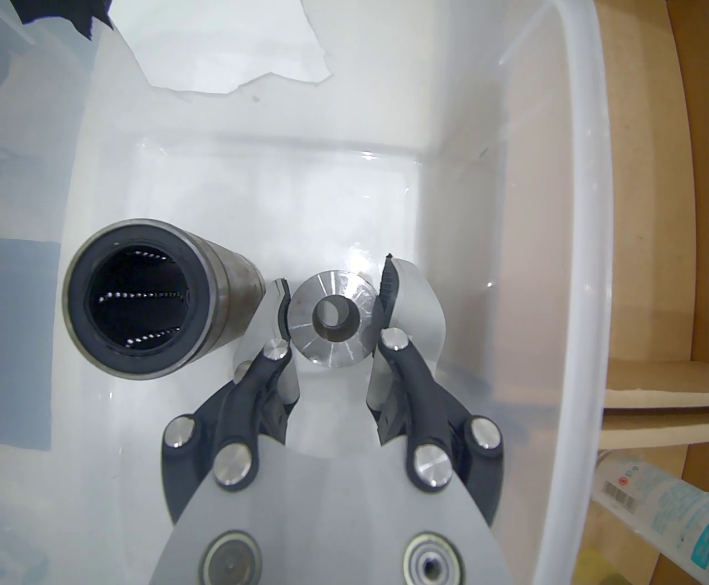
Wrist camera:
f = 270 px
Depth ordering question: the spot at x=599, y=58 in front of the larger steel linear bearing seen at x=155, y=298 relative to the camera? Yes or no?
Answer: yes
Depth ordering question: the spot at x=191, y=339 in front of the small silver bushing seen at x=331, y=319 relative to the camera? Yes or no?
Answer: yes
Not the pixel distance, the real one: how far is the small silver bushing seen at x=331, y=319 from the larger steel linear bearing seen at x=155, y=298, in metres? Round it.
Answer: 0.08 m
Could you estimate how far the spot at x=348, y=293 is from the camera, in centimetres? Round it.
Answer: 11 cm
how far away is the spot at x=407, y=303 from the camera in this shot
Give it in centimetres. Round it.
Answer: 10 cm
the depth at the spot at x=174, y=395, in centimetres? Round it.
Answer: 15 cm
